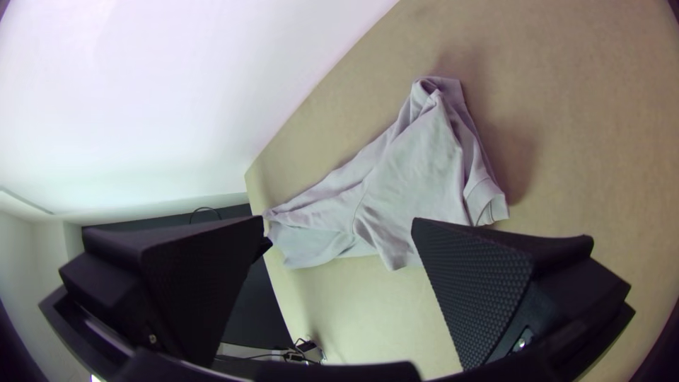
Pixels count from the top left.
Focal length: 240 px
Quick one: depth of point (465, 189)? about 0.212 metres
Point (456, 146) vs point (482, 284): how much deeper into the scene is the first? about 0.155 metres
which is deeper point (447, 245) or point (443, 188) point (443, 188)
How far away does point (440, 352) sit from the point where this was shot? about 0.256 metres
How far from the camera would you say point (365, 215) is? about 0.343 metres
